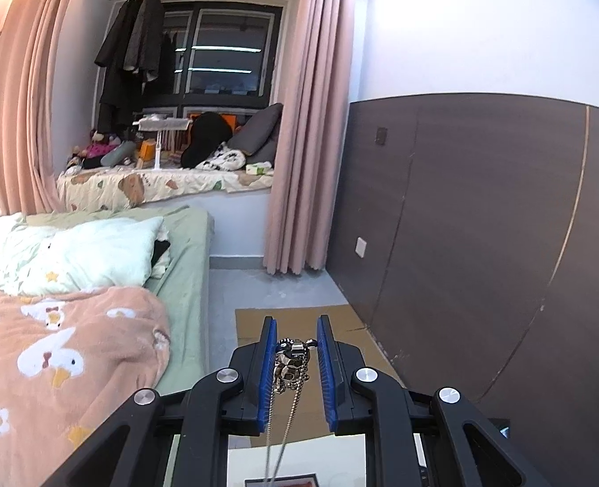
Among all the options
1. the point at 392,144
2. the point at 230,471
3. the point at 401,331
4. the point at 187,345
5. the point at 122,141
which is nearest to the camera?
the point at 230,471

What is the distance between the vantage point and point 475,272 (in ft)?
2.511

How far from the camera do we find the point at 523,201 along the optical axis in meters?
0.584

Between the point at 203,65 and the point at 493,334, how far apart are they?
2.913m

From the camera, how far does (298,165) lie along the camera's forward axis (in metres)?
1.574

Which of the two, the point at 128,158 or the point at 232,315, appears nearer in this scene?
the point at 232,315

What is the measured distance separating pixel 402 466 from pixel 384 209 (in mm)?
1348

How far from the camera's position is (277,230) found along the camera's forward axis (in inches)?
65.72

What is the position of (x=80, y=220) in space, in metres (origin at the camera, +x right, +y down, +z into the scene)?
(-1.222, -0.143, 1.159)

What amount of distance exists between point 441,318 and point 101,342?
41.69 inches

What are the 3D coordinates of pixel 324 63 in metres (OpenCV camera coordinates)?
(0.147, -1.053, 1.343)

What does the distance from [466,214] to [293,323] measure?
1.011 meters

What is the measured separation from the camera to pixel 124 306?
55.9cm

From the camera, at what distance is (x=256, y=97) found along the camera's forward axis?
234.7 cm

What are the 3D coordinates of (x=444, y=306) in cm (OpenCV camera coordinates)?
(54.2, 22.8, 89.4)

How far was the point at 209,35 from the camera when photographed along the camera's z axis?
2.001 m

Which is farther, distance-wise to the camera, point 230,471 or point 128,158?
point 128,158

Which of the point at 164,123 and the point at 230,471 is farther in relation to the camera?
the point at 164,123

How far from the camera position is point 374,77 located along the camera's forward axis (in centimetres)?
138.6

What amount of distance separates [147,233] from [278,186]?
2.935 feet

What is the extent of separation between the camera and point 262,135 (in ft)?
5.971

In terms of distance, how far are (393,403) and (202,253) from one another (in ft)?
3.561

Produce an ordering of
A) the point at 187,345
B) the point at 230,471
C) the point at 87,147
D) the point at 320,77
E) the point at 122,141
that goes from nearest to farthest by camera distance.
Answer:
the point at 230,471
the point at 187,345
the point at 320,77
the point at 87,147
the point at 122,141
